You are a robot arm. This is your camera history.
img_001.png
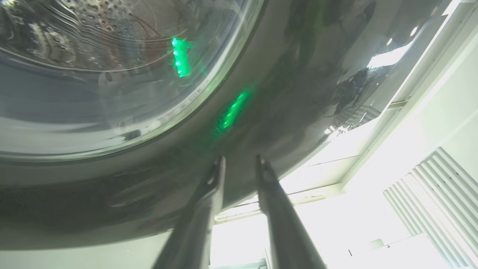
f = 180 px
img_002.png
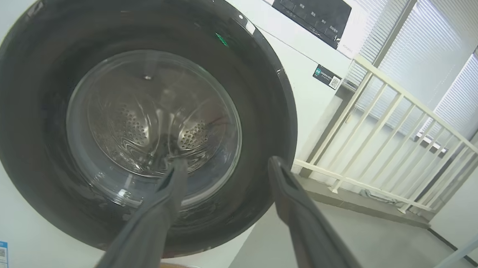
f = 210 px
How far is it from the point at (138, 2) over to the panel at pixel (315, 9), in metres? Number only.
0.28
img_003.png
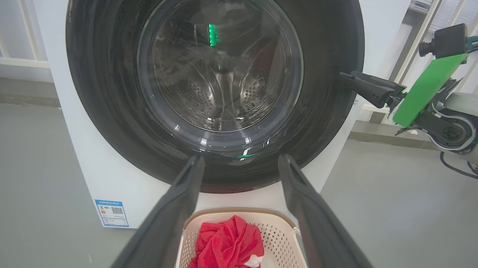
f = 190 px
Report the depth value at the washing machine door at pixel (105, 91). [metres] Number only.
0.30
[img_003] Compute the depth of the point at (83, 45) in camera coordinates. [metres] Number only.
0.26
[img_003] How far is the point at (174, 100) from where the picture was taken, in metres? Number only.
0.39
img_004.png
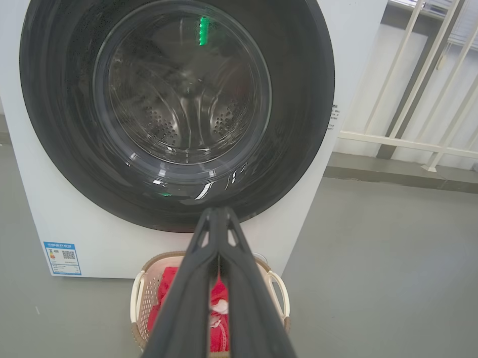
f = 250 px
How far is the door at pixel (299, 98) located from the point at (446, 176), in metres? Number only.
1.62
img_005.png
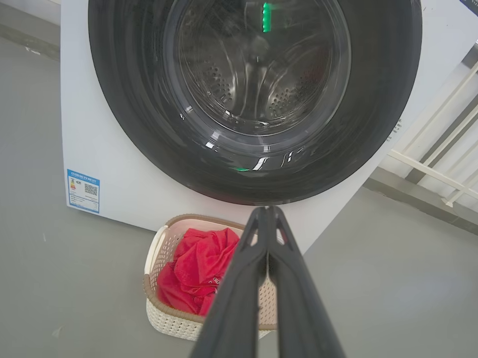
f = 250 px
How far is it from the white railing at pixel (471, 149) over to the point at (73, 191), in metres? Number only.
1.91
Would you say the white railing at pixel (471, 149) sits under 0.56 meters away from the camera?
no
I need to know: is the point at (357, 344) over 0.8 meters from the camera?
no
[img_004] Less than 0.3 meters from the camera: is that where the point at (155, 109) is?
no
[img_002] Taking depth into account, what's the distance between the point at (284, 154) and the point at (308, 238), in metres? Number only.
0.32
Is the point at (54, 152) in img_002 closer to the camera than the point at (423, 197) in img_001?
yes
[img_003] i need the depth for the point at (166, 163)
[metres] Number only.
0.38
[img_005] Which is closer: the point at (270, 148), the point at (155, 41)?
point at (155, 41)
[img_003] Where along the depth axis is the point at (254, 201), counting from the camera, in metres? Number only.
0.50
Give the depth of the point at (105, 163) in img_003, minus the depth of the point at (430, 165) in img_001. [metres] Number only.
-1.14
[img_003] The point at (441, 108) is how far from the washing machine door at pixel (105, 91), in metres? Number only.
0.46
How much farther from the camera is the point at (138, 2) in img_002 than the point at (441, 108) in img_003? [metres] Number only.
0.04
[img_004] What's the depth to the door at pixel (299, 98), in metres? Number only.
0.39
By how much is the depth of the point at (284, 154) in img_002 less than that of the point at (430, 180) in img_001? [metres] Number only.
1.18
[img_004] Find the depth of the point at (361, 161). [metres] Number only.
1.57
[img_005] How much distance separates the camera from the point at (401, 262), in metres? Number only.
0.88
